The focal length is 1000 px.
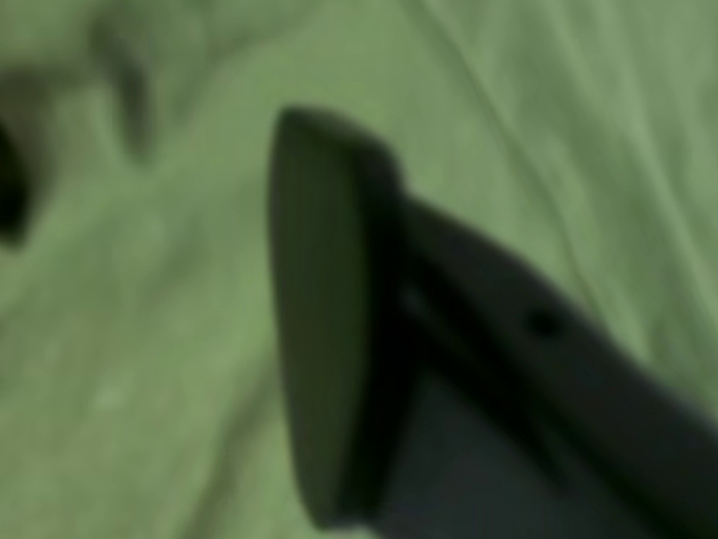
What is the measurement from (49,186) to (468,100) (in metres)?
0.098

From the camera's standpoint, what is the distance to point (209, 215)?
0.168 metres

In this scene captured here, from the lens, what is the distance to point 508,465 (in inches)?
3.06

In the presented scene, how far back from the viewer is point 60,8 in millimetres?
143

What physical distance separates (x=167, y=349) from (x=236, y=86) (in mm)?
46

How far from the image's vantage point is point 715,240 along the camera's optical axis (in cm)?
27.8

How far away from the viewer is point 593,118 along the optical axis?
24.1 centimetres

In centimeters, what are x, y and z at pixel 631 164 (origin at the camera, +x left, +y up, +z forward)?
(-6.0, 2.5, 25.1)

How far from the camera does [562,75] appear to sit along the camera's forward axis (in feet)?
0.762

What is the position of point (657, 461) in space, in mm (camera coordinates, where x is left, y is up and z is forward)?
(-18, -12, 70)

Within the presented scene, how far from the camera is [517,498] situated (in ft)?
0.253

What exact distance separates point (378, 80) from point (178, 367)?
0.226 ft

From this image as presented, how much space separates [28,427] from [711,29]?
8.05 inches

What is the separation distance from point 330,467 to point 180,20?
0.295 ft

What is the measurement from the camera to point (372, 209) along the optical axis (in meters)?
0.091

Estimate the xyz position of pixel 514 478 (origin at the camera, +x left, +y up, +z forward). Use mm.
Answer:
(-10, -15, 77)

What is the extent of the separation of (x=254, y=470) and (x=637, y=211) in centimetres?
12.2

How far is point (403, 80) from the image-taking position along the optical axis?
0.653 ft
